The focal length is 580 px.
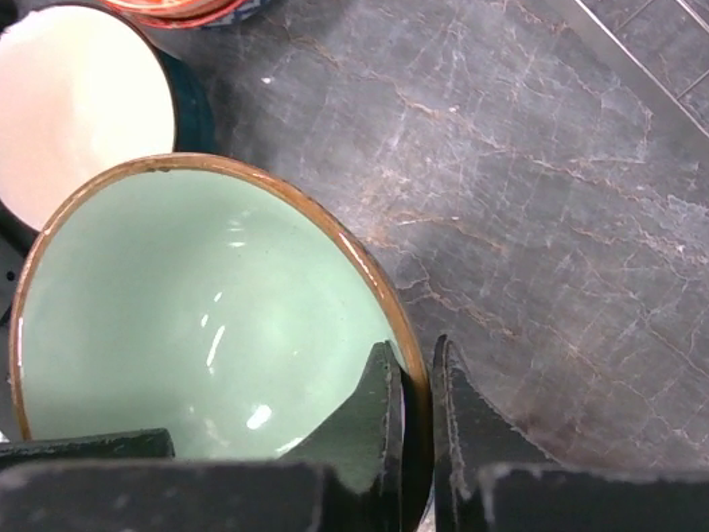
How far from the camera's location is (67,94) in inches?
11.93

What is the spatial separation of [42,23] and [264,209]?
0.219 metres

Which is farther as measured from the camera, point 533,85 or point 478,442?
point 533,85

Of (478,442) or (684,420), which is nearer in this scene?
(478,442)

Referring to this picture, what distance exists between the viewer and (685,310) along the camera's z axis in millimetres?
272

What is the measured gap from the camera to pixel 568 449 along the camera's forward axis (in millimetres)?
291

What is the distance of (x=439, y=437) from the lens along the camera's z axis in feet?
0.285

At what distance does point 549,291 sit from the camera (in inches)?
11.47

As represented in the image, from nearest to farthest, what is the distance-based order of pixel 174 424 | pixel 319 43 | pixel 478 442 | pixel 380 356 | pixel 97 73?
1. pixel 478 442
2. pixel 380 356
3. pixel 174 424
4. pixel 97 73
5. pixel 319 43

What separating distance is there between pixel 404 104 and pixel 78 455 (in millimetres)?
224

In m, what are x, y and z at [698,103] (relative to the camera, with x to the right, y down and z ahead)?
(0.168, -0.080, 0.267)

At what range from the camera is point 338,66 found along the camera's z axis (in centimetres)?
32.1

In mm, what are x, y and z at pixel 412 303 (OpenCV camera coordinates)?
(32, 21, 314)

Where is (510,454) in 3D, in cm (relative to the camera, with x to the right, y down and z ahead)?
(2.1, 2.6, 7.7)

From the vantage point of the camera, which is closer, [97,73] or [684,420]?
[684,420]

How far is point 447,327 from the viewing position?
12.14 inches

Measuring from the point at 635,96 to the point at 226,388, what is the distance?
0.771 feet

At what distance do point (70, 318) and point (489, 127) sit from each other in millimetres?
214

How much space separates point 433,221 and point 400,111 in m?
0.061

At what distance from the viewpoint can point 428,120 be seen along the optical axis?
0.307 meters

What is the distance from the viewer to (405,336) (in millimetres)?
121

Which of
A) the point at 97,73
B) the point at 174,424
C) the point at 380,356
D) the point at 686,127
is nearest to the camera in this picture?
the point at 380,356

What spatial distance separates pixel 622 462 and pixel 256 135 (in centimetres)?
26.5
